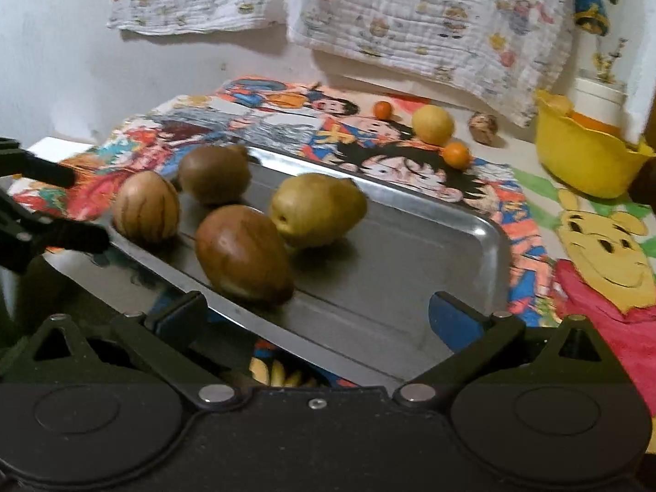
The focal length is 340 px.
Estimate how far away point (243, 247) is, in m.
0.185
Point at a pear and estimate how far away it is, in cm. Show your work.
Location: (312, 209)
Opposite edges: (300, 175), (336, 239)
Size in pixels = √((336 − 300)² + (239 − 175)²) = 73 px
True size ≈ 5.1 cm
Distance = focal length × true size / size in pixels = 340 × 5.1 / 73 = 23.8 cm
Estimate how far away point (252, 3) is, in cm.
52.4
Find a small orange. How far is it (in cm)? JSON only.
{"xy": [455, 153], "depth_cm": 38.0}
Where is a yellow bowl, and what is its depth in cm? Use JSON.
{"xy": [593, 161], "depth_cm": 32.9}
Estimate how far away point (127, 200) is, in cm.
21.8
